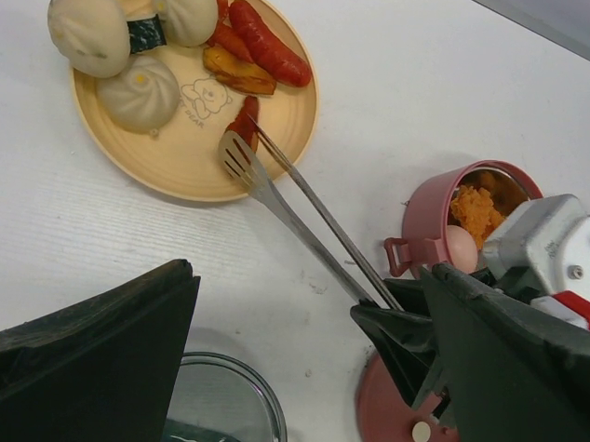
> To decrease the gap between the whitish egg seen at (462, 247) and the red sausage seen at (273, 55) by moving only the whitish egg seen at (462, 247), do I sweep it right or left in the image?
left
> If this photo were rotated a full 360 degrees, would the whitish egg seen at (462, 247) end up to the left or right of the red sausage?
right
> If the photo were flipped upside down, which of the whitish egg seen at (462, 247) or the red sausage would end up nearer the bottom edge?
the red sausage
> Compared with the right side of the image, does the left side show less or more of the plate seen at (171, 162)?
more
